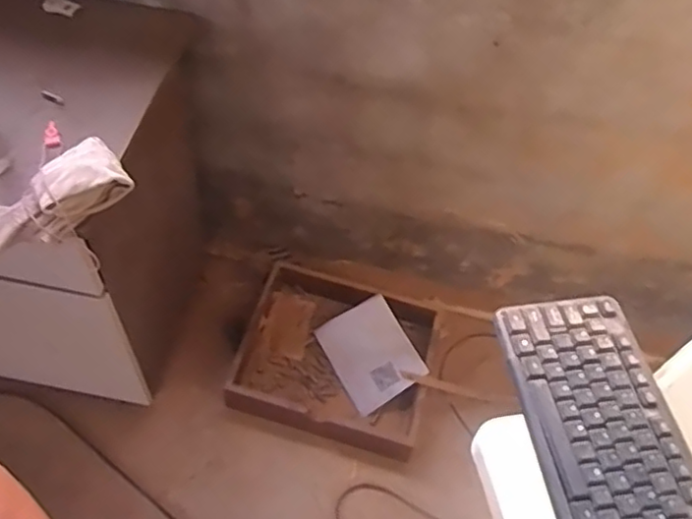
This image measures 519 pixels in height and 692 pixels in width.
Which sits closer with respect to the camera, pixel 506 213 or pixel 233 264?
pixel 506 213

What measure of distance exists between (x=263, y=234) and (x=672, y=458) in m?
1.352

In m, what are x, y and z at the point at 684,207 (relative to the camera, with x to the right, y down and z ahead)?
(0.718, -0.110, 1.376)

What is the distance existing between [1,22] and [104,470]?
101.4 centimetres

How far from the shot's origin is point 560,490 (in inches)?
21.23

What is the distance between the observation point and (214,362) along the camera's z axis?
1.579 m

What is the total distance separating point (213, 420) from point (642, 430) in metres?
1.147

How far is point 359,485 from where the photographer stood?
152.6cm

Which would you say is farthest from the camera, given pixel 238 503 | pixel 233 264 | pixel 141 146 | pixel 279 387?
pixel 233 264

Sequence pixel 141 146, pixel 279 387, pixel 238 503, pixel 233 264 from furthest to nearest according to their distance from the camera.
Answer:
pixel 233 264 → pixel 279 387 → pixel 238 503 → pixel 141 146

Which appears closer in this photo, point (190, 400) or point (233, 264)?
point (190, 400)

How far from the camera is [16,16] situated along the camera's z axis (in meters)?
1.156

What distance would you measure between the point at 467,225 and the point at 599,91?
1.591 feet

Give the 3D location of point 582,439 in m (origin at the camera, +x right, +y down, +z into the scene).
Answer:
(0.206, 0.157, 0.561)

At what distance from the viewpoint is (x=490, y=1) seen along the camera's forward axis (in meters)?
1.126

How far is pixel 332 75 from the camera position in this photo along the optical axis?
1.310 m

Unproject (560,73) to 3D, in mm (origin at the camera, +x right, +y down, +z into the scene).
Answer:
(410, -357, 1229)

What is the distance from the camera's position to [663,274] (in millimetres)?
1585

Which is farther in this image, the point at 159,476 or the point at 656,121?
the point at 159,476

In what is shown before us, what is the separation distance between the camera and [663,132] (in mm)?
1288

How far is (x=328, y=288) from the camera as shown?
5.746ft

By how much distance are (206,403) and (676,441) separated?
3.853 ft

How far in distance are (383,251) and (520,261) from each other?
1.200ft
